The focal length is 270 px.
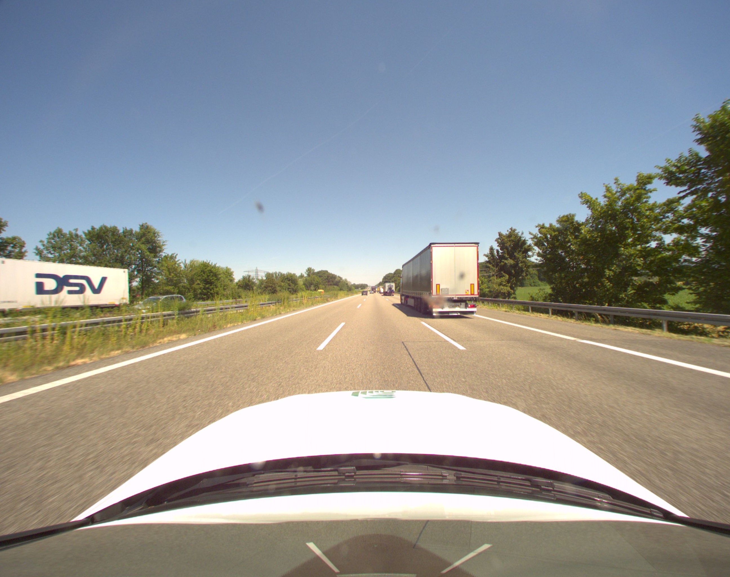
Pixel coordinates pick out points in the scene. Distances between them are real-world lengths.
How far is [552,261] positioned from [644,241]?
530 centimetres

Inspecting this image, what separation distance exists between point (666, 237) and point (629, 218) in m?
2.54

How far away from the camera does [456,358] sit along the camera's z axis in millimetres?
6139

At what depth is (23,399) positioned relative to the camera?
4034 millimetres

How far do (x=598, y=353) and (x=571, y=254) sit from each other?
15.2 m

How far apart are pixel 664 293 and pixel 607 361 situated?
1298cm

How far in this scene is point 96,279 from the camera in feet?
64.1

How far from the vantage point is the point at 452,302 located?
50.8ft

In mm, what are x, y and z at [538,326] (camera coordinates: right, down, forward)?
(6943, 1626, 11235)

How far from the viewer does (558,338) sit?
28.0ft

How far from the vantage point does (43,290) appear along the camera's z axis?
1641 cm

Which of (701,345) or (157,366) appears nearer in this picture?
(157,366)

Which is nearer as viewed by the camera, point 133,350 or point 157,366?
point 157,366

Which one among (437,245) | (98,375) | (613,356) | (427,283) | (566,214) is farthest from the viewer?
(566,214)

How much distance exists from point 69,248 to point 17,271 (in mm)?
14486

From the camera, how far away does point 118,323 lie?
8503mm

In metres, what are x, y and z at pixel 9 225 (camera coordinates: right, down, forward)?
(-28.53, -4.77, 21.58)

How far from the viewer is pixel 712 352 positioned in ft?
21.2

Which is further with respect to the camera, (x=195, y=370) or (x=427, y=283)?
(x=427, y=283)

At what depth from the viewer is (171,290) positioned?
1590 inches

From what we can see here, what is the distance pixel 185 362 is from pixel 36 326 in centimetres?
385

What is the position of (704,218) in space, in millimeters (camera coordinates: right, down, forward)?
(15470, -3126, 12635)

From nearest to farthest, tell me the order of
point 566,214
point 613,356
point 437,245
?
point 613,356
point 437,245
point 566,214
